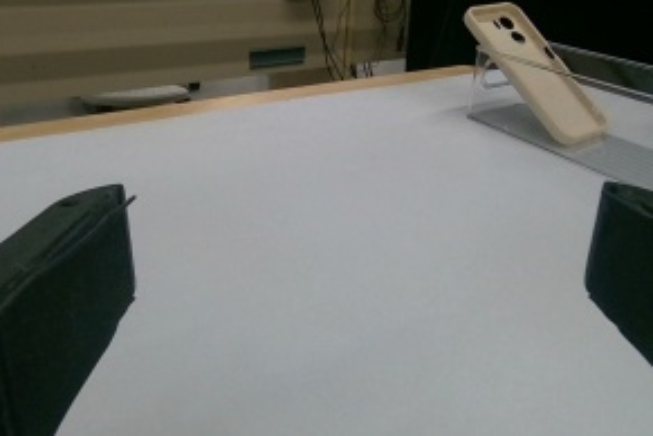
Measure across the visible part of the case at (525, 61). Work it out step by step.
Actual span ≈ 17.2 cm
Edges: (480, 5), (588, 140)
Apparent span = sqrt((588 - 480)^2 + (140 - 5)^2) = 173 px
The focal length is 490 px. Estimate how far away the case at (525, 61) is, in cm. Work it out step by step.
Depth = focal length * actual span / apparent span = 490 * 17.2 / 173 = 48.7 cm
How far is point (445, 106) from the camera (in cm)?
53.7
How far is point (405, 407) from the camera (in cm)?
19.2
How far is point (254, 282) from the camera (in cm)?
25.7
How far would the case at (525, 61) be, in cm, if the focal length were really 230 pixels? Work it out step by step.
Depth = focal length * actual span / apparent span = 230 * 17.2 / 173 = 22.9 cm
